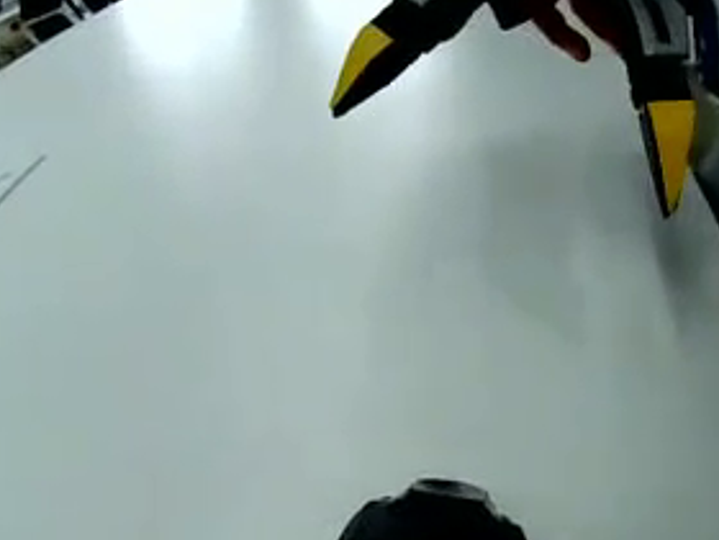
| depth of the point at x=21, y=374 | 27 centimeters |
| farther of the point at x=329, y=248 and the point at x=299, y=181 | the point at x=299, y=181 |
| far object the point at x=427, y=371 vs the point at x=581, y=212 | the point at x=581, y=212 |
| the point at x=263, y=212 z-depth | 34 centimeters |
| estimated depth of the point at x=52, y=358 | 27 centimeters |
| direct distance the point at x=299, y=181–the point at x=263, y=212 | 4 centimeters |
